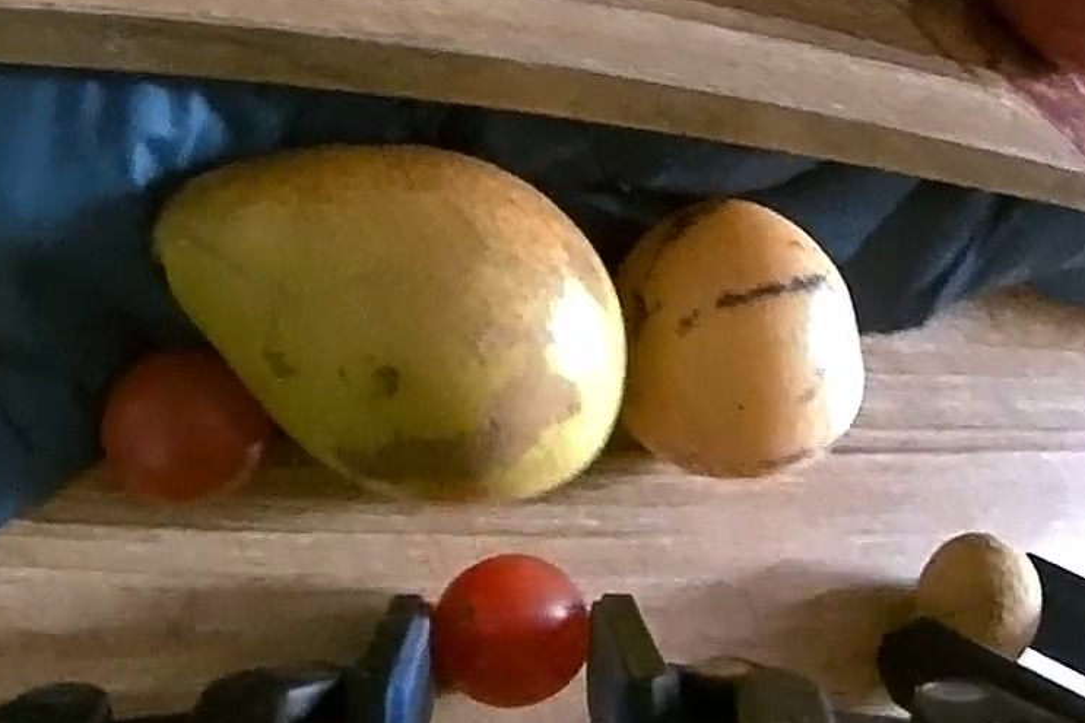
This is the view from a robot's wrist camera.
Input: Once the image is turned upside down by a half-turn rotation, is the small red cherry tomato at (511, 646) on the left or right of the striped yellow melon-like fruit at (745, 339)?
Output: Right.
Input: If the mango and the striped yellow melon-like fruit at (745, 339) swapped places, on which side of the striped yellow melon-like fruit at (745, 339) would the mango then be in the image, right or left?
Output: Right.
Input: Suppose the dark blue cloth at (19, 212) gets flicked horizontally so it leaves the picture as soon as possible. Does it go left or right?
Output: Left.
